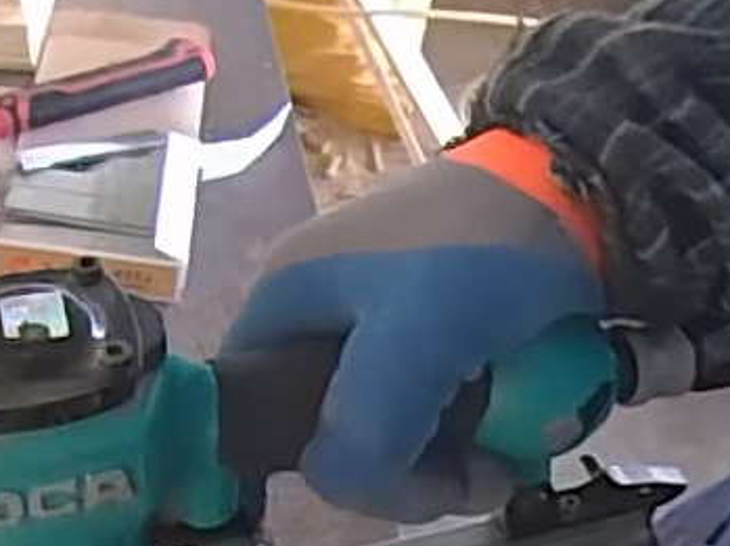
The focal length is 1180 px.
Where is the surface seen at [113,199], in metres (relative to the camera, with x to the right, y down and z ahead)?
(-0.156, -0.045, 0.721)

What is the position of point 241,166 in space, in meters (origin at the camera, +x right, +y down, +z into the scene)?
(-0.082, -0.071, 0.779)

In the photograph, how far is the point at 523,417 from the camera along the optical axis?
345 millimetres

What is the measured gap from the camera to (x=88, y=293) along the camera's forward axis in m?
0.30

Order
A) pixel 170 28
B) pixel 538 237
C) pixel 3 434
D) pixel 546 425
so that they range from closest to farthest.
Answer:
1. pixel 3 434
2. pixel 538 237
3. pixel 546 425
4. pixel 170 28

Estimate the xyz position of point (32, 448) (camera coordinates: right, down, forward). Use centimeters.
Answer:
(-7.8, 4.1, 27.2)

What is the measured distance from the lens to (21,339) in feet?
0.91

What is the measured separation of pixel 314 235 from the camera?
33.5 centimetres

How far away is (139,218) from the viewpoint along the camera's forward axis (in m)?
0.71

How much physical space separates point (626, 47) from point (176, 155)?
1.544 ft

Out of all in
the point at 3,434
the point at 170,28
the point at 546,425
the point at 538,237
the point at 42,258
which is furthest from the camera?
the point at 170,28

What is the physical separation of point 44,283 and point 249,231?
0.46 metres

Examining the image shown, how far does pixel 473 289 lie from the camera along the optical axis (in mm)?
311

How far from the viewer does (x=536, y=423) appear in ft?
1.14

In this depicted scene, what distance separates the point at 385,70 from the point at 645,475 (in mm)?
1558

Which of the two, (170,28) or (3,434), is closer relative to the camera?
(3,434)

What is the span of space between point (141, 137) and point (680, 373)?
0.50 metres

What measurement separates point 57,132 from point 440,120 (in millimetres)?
1285

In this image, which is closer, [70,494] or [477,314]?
[70,494]

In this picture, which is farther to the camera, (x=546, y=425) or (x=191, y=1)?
(x=191, y=1)

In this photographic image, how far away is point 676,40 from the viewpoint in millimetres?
327

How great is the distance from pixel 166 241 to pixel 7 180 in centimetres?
11.1

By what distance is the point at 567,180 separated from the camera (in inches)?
12.48
